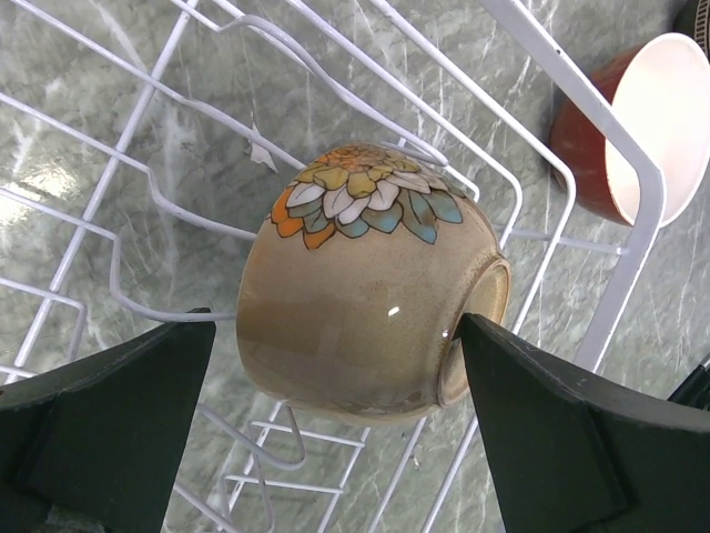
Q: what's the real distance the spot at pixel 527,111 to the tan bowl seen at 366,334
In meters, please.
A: 0.235
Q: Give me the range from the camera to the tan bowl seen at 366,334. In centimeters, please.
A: 12.9
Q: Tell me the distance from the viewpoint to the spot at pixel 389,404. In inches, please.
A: 5.5
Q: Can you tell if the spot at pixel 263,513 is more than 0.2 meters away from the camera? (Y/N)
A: Y
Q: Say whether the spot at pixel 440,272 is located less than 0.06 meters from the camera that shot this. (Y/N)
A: N
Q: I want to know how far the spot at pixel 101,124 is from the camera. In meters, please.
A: 0.179
